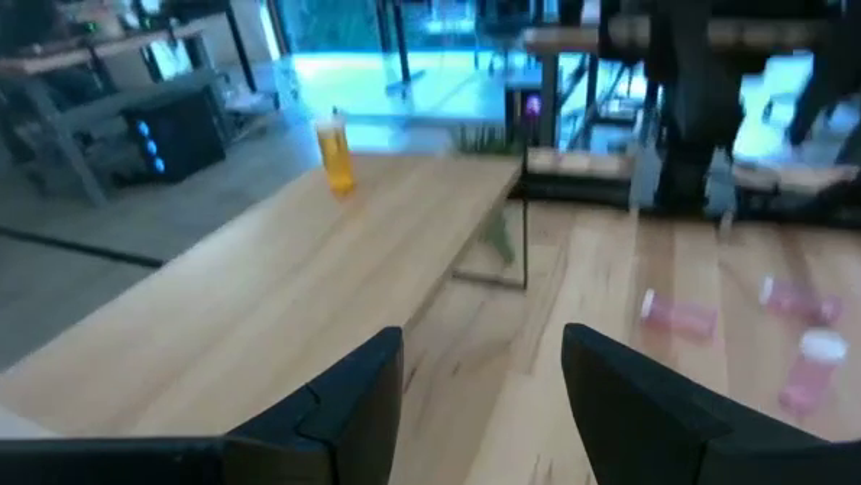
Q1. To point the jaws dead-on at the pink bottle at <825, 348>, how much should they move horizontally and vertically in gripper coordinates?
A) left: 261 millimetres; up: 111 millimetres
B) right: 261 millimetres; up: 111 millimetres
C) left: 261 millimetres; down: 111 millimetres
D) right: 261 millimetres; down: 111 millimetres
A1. D

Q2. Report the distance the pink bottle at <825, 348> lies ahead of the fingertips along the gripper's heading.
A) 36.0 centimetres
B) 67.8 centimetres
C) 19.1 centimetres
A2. C

